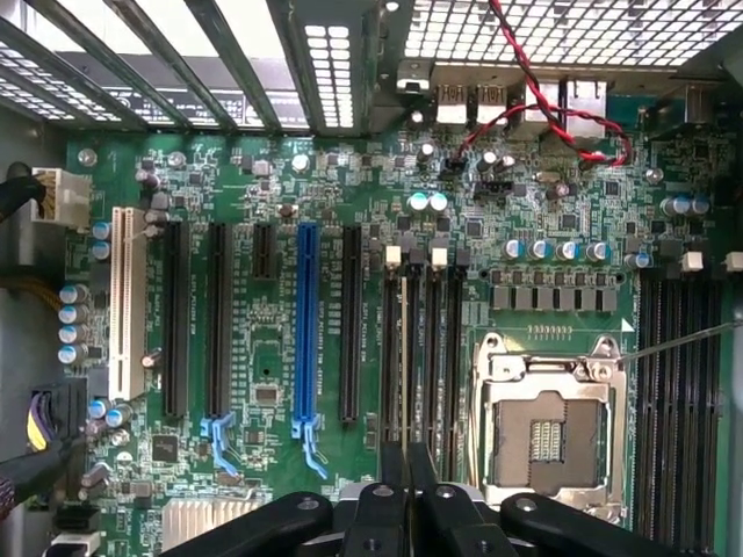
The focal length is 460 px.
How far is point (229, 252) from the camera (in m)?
0.216
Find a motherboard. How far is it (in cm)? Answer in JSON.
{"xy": [293, 304], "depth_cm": 21.9}
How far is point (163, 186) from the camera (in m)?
0.216
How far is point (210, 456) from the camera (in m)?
0.218
